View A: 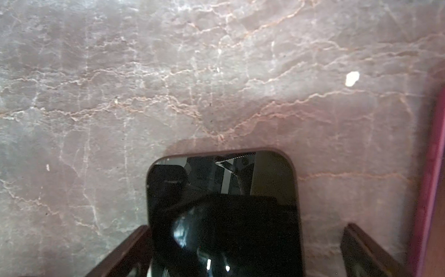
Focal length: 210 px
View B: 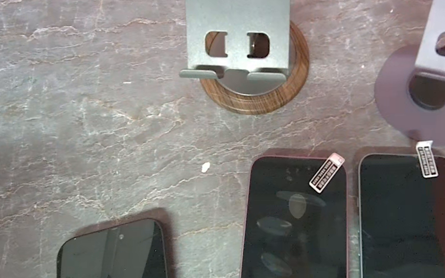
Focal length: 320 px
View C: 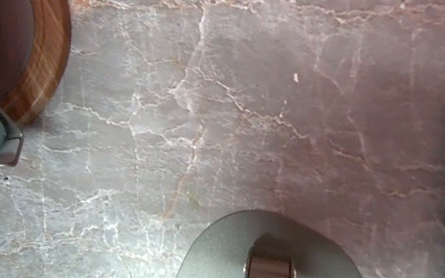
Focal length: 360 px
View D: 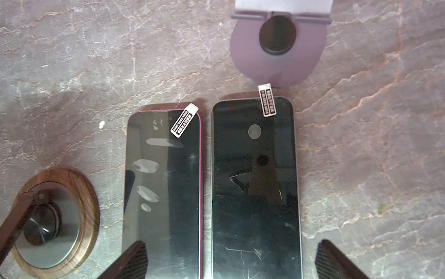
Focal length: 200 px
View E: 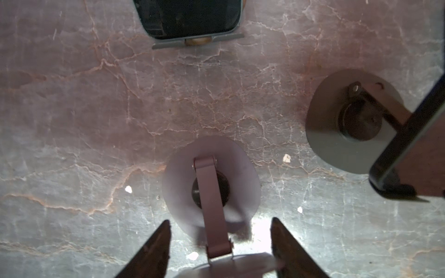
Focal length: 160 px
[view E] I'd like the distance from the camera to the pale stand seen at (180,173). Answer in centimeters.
The range from the camera to the pale stand seen at (180,173) is 14.0 cm.
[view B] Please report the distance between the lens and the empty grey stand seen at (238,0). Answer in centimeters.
As far as I can tell, the empty grey stand seen at (238,0) is 20.8 cm from the camera.
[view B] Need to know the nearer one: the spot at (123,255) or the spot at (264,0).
Looking at the spot at (123,255) and the spot at (264,0), what sits nearer the lens is the spot at (264,0).
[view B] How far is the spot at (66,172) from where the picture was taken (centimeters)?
The range from the camera to the spot at (66,172) is 27.6 cm.
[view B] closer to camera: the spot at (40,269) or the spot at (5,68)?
Of the spot at (40,269) and the spot at (5,68), the shallower in depth is the spot at (40,269).
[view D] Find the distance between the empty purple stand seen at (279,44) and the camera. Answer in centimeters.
The empty purple stand seen at (279,44) sits 17.8 cm from the camera.
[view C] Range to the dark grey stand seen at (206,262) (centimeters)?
The dark grey stand seen at (206,262) has a depth from the camera of 15.7 cm.
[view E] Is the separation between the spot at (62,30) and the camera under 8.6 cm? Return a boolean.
False
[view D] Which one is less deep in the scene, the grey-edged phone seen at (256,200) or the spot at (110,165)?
Looking at the grey-edged phone seen at (256,200) and the spot at (110,165), the camera sits closer to the grey-edged phone seen at (256,200).
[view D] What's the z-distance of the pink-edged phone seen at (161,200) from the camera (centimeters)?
The distance from the camera to the pink-edged phone seen at (161,200) is 17.7 cm.
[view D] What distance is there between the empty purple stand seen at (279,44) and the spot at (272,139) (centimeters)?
Taking depth into account, the empty purple stand seen at (279,44) and the spot at (272,139) are 8.0 cm apart.
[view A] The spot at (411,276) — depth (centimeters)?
From where the picture was taken, the spot at (411,276) is about 6.2 cm away.
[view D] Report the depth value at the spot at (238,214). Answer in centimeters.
Along the camera's viewing axis, the spot at (238,214) is 16.5 cm out.
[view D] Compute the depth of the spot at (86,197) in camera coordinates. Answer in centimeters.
Relative to the camera, the spot at (86,197) sits at a depth of 19.3 cm.
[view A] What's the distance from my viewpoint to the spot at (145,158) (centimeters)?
The spot at (145,158) lies at roughly 11.9 cm from the camera.
